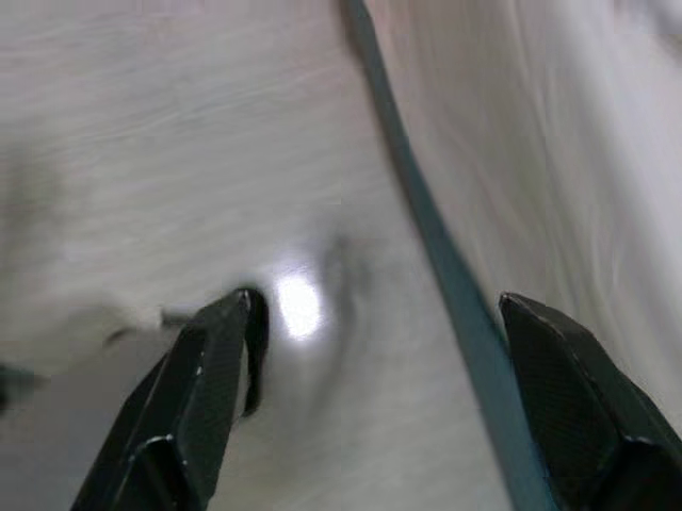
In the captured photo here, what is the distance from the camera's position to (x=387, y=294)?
642 millimetres

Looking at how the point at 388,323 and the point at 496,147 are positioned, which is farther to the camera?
the point at 388,323

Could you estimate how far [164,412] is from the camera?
0.07 m

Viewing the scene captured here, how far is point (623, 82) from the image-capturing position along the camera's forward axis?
0.24 m

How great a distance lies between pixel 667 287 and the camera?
240mm

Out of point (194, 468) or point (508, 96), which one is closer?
point (194, 468)

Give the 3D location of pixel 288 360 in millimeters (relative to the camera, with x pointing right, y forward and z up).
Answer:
(-76, 622, -160)

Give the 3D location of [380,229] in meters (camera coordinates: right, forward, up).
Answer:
(0.061, 0.662, 0.031)

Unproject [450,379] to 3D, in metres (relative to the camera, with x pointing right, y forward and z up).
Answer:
(0.156, 0.617, -0.186)

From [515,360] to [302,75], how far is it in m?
0.70

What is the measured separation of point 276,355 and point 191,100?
0.44 metres

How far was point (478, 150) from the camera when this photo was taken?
1.176 feet

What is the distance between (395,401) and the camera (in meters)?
0.61

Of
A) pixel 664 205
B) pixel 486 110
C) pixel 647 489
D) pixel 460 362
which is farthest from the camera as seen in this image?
pixel 460 362

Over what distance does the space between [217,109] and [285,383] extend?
1.485 ft

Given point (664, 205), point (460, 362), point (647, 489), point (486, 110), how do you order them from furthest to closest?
point (460, 362), point (486, 110), point (664, 205), point (647, 489)

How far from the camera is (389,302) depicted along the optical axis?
639 mm

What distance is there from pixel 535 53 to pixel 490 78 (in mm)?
45

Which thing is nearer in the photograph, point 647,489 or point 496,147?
point 647,489

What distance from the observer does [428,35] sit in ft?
1.22

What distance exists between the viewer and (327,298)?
0.64 m

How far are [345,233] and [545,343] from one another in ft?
1.89

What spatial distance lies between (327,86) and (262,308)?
0.37 m
